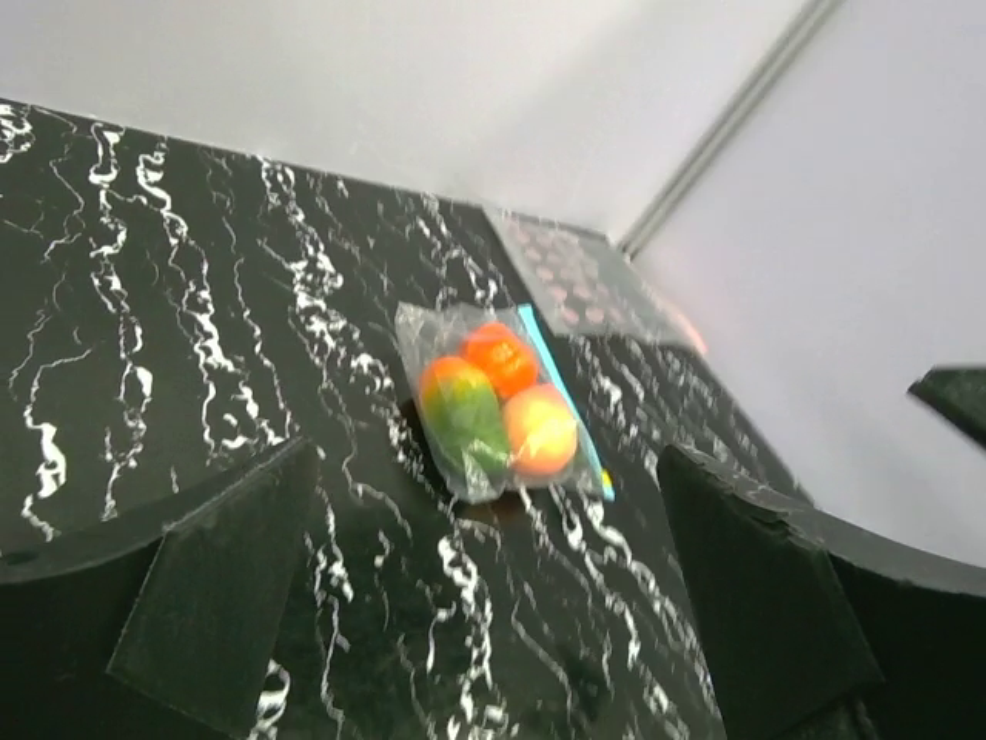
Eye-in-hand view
Sideways move to line up with the bag near <504, 430>, please.
Answer:
right: 0.8 cm
